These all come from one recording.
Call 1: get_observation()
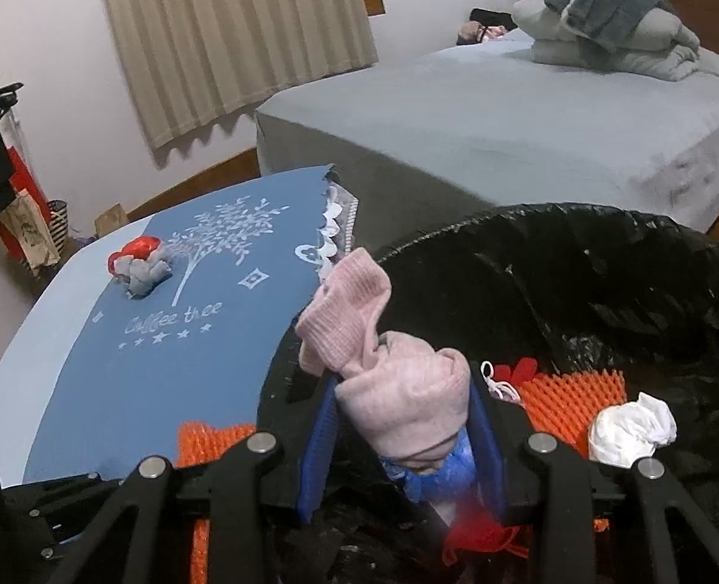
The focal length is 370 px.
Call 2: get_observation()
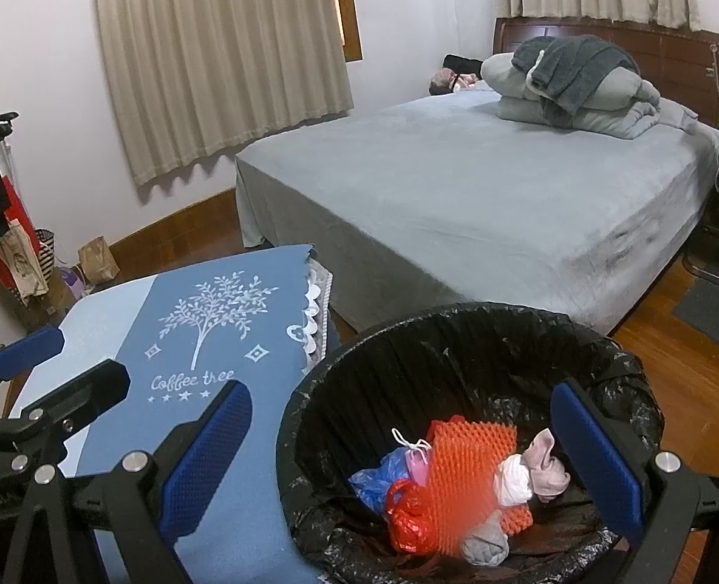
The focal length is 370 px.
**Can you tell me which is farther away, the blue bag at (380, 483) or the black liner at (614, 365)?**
blue bag

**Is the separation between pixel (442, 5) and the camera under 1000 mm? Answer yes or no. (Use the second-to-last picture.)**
no

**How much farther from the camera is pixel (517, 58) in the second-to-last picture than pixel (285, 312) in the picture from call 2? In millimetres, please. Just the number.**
848

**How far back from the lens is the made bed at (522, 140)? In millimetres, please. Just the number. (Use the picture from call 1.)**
533

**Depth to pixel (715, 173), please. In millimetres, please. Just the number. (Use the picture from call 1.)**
595

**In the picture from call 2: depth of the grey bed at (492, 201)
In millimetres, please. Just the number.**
756

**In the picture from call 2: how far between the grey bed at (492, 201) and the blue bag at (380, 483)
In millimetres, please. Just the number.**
622

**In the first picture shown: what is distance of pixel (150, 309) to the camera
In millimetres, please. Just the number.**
358

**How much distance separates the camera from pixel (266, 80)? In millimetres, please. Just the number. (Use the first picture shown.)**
1938

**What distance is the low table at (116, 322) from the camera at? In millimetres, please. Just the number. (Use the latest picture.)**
582

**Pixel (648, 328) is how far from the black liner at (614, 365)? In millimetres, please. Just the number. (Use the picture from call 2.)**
893

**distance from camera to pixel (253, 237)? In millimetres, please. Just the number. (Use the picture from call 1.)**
411

